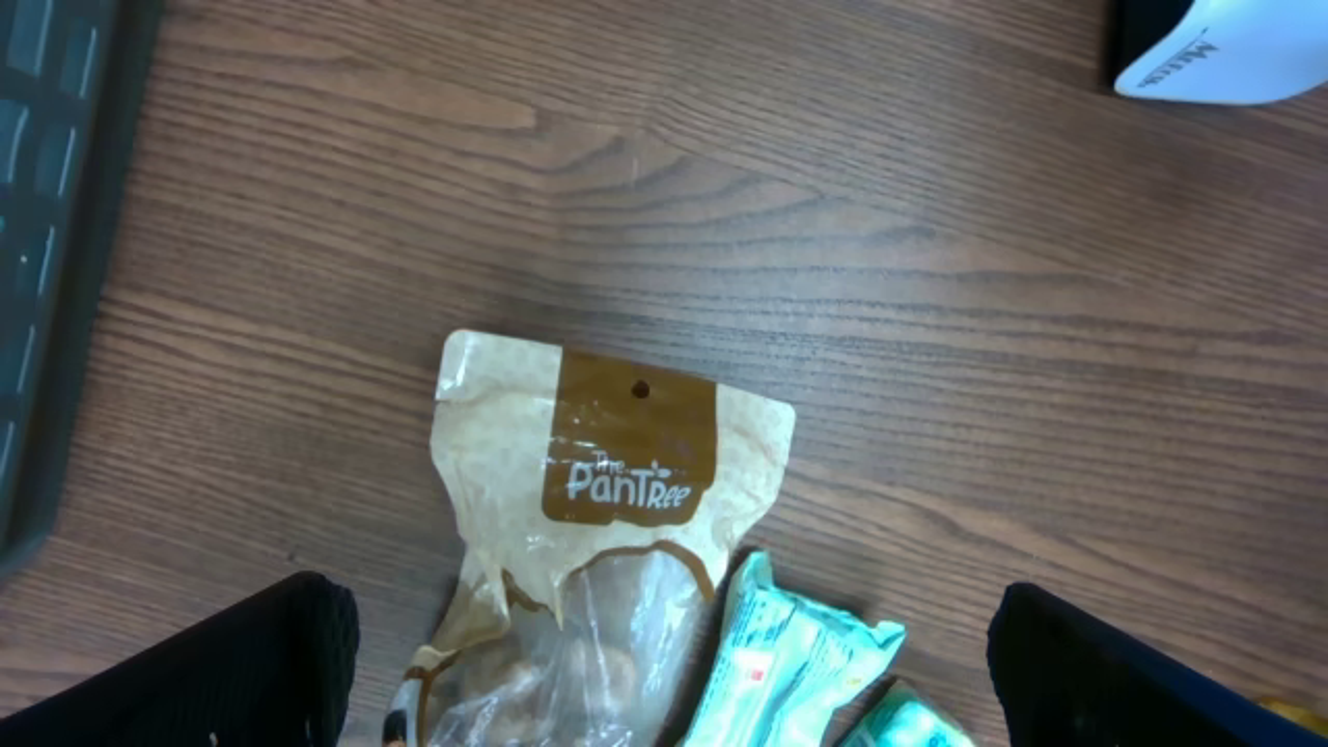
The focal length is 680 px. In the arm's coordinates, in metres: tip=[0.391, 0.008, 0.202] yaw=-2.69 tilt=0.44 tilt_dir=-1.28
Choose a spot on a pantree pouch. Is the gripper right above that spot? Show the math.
Pantree pouch: at (611, 459)
Spot straight below the gripper: (631, 457)
Gap right in the picture ≈ -0.008 m
Gap up in the picture ≈ -0.001 m
Picture right, in the arm's axes = (cos(yaw), sin(yaw)) = (cos(-2.69), sin(-2.69)) = (-0.900, -0.436)
Picture up, in the arm's axes = (-sin(yaw), cos(yaw)) = (0.436, -0.900)
Move = gap right · picture right + gap up · picture up = -0.008 · (-0.900, -0.436) + (-0.001) · (0.436, -0.900) = (0.007, 0.004) m
Goal = tip + move = (0.391, 0.008) + (0.007, 0.004) = (0.398, 0.012) m
Length of the move = √(0.007² + 0.004²) = 0.008 m
Lined up (within 0.02 m)? 0.008 < 0.02, so yes
